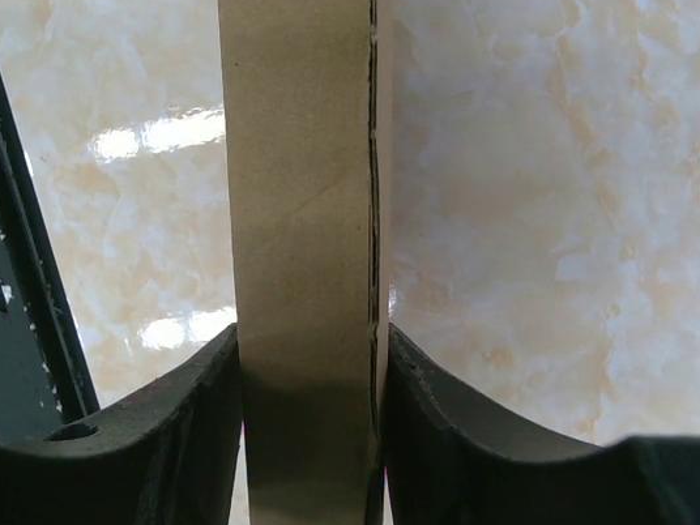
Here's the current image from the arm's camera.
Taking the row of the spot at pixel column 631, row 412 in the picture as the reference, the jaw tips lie above it.
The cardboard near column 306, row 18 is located 85 millimeters from the end effector's fingertips.
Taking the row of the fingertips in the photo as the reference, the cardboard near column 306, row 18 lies above it.
